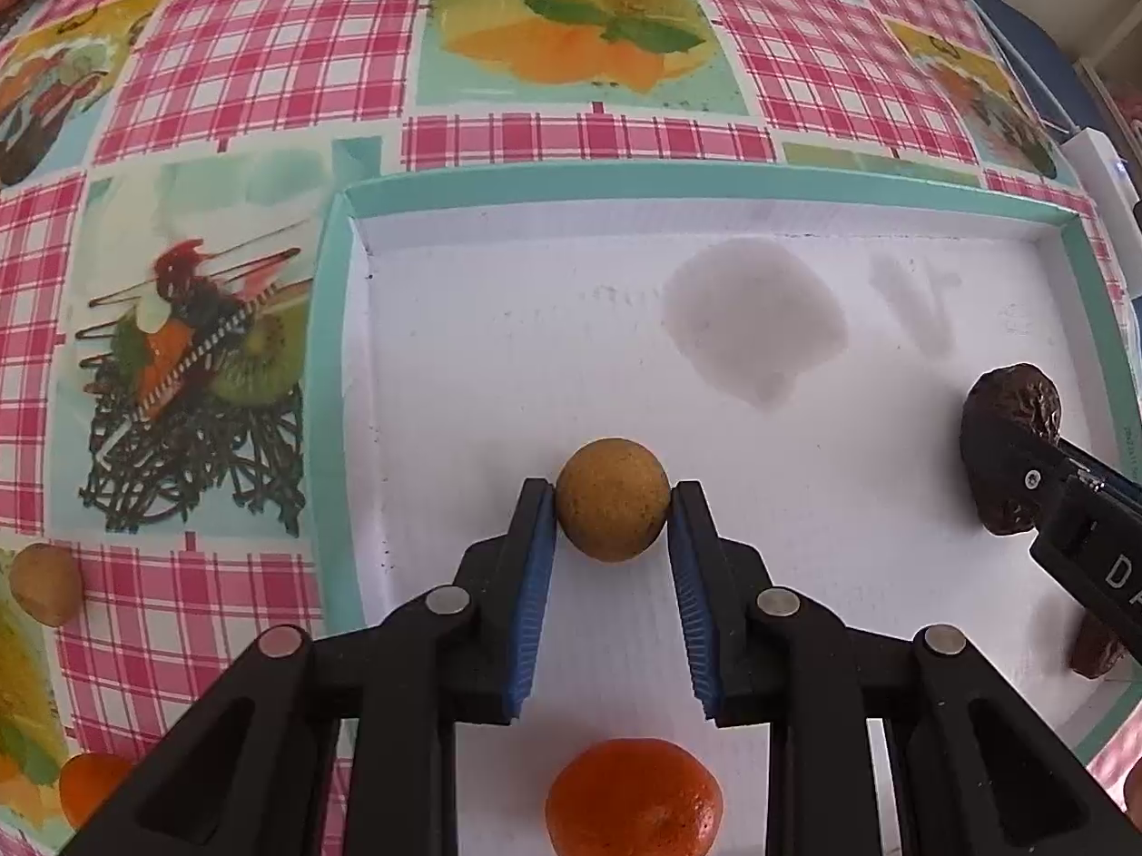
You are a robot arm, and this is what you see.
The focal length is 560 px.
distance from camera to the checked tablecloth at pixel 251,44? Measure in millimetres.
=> Depth: 151 millimetres.
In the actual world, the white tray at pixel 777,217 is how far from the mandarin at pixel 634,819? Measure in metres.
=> Close to 0.161 metres.
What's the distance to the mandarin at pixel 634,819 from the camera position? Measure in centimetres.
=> I'd say 8.2 centimetres.
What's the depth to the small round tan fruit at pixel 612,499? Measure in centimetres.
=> 10.6 centimetres, roughly.
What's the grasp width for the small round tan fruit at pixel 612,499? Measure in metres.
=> Approximately 0.024 metres.
